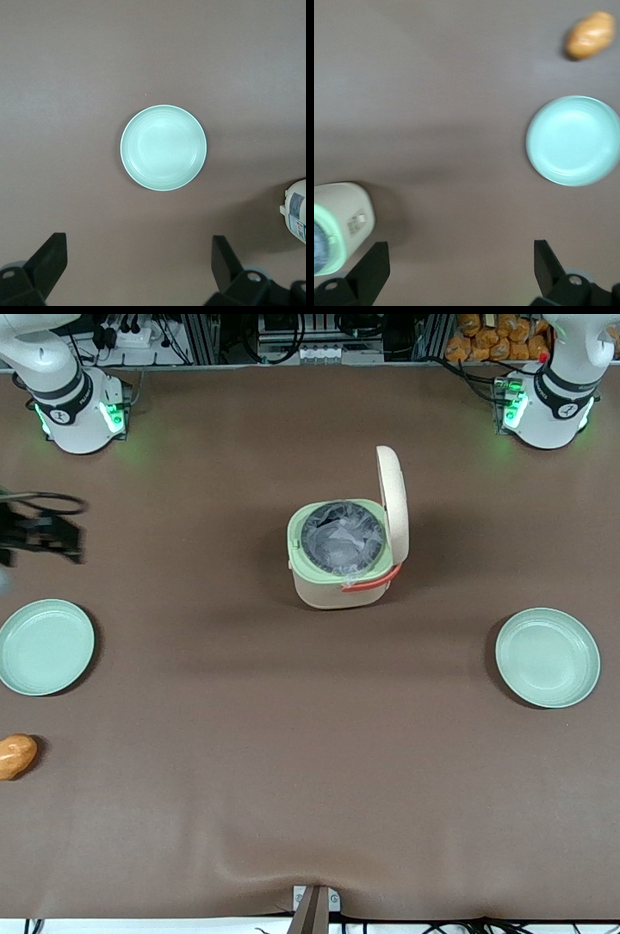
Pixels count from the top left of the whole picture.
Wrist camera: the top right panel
What is the separation between the fingertips and the cooker located at (x=317, y=229) (centimeters)?
Answer:
Around 43.4 cm.
